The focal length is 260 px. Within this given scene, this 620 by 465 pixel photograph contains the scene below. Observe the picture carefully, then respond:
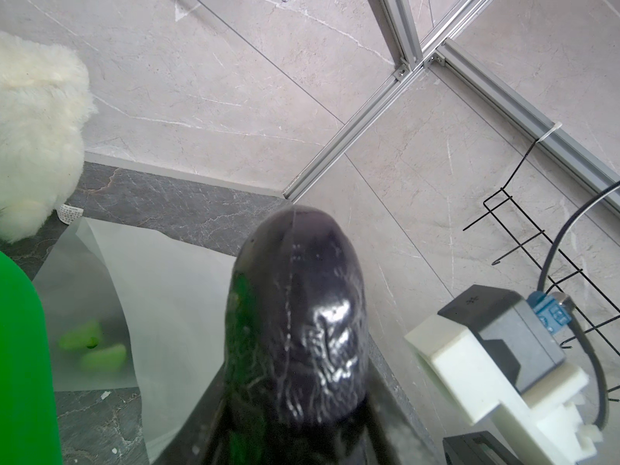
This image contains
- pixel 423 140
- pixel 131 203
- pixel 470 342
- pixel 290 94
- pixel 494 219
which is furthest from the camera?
pixel 423 140

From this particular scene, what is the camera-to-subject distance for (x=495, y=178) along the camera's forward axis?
537 mm

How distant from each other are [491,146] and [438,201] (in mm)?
138

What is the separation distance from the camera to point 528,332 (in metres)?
0.10

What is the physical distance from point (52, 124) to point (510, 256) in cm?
68.9

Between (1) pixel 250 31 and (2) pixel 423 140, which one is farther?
(2) pixel 423 140

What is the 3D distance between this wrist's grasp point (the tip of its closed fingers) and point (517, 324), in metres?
0.09

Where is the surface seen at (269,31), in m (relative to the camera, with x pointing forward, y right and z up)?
(0.355, -0.058, 0.267)

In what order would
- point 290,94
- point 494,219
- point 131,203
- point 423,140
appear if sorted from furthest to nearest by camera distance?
1. point 423,140
2. point 494,219
3. point 290,94
4. point 131,203

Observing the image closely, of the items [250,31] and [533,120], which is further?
[533,120]

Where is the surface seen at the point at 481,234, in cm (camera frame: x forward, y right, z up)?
(55.0, 34.7, -0.3)

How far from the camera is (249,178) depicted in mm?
598

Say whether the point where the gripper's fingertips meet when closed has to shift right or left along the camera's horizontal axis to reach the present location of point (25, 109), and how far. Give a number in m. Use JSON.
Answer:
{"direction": "left", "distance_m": 0.210}

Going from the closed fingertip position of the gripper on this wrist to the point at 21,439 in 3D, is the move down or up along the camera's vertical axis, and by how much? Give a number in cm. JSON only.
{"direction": "down", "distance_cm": 3.6}

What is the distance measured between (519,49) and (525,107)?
124 mm

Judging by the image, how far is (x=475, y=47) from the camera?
1.789ft

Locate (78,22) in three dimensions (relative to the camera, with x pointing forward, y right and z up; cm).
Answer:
(24.1, -23.4, 19.8)

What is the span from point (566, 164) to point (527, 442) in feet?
1.77

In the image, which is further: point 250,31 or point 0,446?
point 250,31

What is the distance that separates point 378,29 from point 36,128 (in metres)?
0.52

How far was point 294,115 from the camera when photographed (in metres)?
0.52

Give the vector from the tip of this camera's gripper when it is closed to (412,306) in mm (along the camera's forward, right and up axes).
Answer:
(521, 239, -110)

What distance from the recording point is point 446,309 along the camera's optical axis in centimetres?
12.7

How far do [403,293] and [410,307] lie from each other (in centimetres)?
3.2

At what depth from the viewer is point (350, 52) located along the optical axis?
471 millimetres

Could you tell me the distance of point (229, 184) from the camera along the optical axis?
0.55 metres

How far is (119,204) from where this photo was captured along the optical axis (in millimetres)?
315
